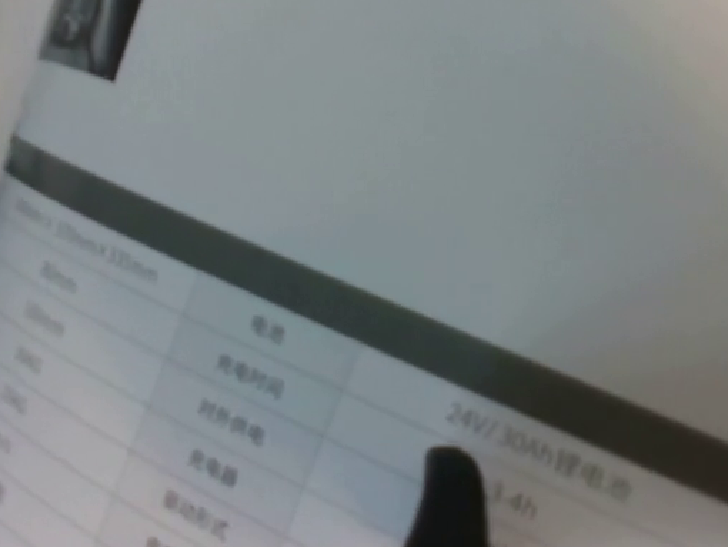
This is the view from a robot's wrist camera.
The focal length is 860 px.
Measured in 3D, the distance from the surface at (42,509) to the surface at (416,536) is 11 centimeters.
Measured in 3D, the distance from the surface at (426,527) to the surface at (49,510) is 10 centimeters.
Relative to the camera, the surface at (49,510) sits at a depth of 17 centimeters.
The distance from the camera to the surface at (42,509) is 17 centimeters.
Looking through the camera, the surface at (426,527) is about 9 centimeters away.
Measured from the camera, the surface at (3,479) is 18 centimeters away.
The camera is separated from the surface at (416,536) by 9 centimeters.
